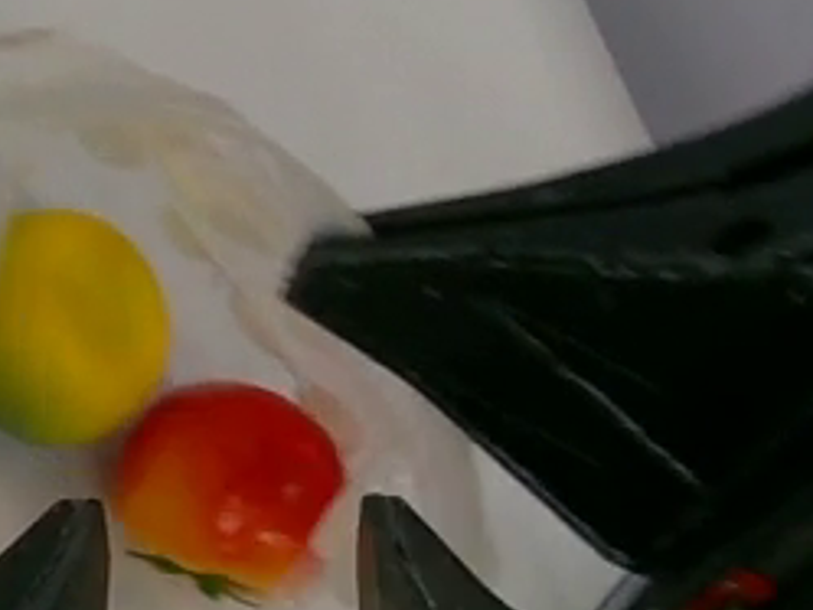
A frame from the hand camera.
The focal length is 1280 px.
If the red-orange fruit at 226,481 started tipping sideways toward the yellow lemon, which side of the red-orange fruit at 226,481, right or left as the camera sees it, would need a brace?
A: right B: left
B
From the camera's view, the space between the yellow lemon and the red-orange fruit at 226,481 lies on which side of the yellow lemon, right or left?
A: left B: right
B
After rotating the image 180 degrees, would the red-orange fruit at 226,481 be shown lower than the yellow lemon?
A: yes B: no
B
